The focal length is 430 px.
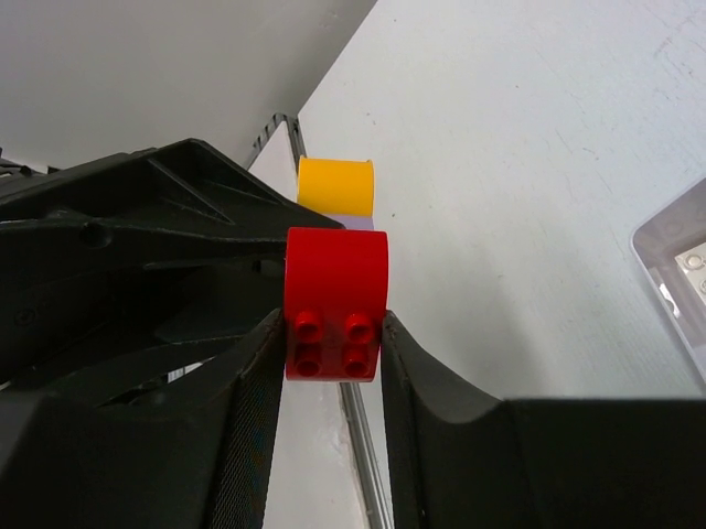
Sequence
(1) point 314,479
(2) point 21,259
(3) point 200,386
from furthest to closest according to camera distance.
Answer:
1. (1) point 314,479
2. (2) point 21,259
3. (3) point 200,386

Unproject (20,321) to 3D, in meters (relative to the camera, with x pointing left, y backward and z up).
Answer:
(0.114, -0.146, -0.017)

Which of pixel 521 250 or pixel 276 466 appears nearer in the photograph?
pixel 521 250

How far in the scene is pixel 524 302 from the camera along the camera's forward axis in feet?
1.120

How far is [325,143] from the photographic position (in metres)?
0.631

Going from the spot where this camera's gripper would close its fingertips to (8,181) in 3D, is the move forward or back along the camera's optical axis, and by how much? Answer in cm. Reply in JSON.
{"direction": "forward", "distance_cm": 1.9}

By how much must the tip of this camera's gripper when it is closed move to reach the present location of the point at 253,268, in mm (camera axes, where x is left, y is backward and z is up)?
(42, -57, 18)

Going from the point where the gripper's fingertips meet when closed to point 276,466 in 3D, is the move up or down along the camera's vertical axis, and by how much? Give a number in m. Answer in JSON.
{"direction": "down", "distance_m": 0.242}

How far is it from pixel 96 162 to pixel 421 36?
0.448 meters

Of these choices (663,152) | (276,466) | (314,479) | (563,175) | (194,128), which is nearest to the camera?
(663,152)

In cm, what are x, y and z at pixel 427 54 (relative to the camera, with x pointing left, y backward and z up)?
(-8.4, -48.9, 24.6)

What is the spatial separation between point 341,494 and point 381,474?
62 mm

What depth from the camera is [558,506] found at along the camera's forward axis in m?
0.031

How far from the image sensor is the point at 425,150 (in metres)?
0.463

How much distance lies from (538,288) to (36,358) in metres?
0.315

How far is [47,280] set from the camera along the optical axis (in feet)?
0.436

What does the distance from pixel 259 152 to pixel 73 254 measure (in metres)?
0.712

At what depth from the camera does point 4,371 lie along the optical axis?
0.484 feet

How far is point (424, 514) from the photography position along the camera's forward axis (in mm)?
75

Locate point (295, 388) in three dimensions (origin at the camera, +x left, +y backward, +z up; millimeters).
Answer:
(76, -565, -154)

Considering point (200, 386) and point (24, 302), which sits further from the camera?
point (24, 302)

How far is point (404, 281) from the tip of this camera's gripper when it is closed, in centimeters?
30.8

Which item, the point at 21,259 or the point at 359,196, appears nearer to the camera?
the point at 21,259

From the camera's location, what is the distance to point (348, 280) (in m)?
0.132

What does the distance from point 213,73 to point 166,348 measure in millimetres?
649

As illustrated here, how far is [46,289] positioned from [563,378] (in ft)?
1.016

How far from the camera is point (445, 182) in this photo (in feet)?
1.418
